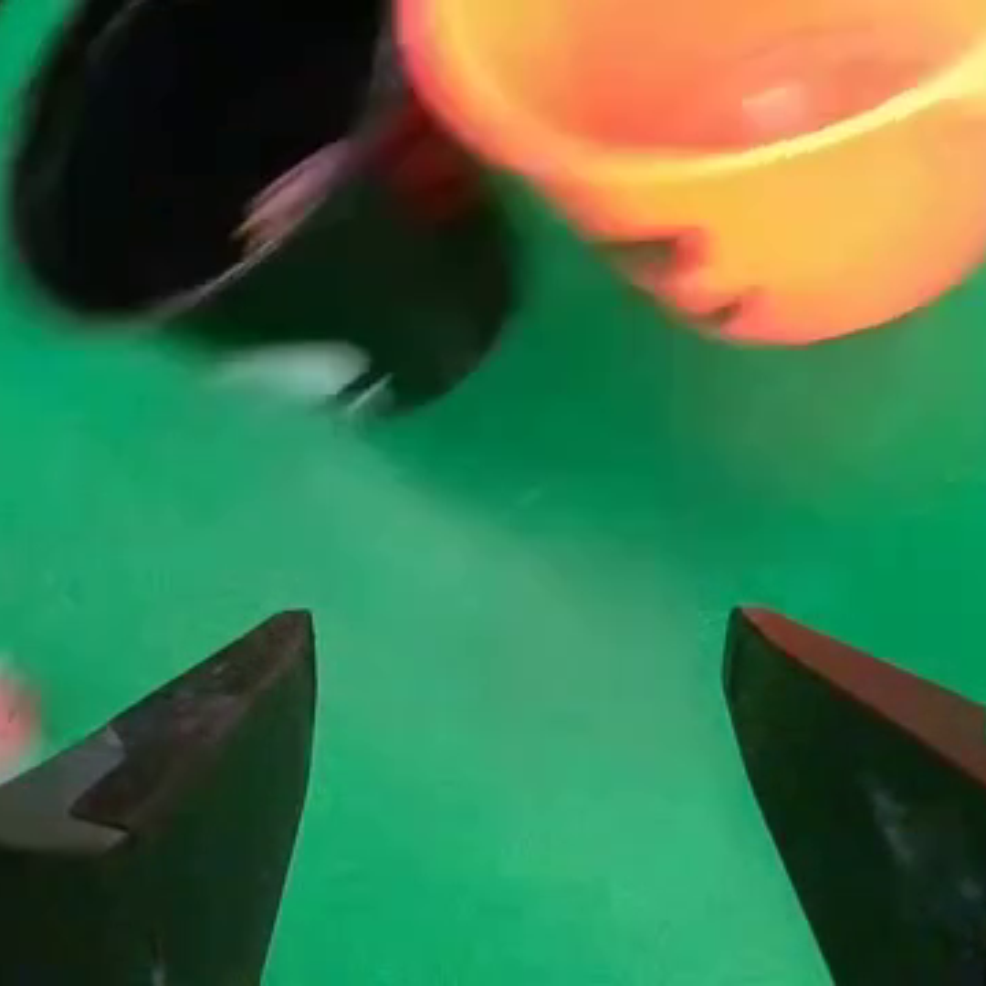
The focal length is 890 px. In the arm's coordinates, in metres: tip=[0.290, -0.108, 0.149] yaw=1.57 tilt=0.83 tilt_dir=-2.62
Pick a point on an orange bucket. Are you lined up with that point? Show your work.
Orange bucket: pixel (784, 146)
Going straight down, the gripper lands at: (767, 731)
Offset right in the image ≈ 0.035 m
Offset up in the image ≈ 0.087 m
Image right, in the arm's axes = (cos(yaw), sin(yaw)) = (cos(1.57), sin(1.57)) = (0.001, 1.000)
Image up, in the arm's axes = (-sin(yaw), cos(yaw)) = (-1.000, 0.001)
Move = offset right * image right + offset up * image up = 0.035 * (0.001, 1.000) + 0.087 * (-1.000, 0.001) = (-0.087, 0.035) m
New position = tip + move = (0.290, -0.108) + (-0.087, 0.035) = (0.203, -0.073) m
Distance to move = sqrt((-0.087)^2 + 0.035^2) = 0.094 m
Lined up (within 0.02 m)? 0.094 >= 0.02, so no
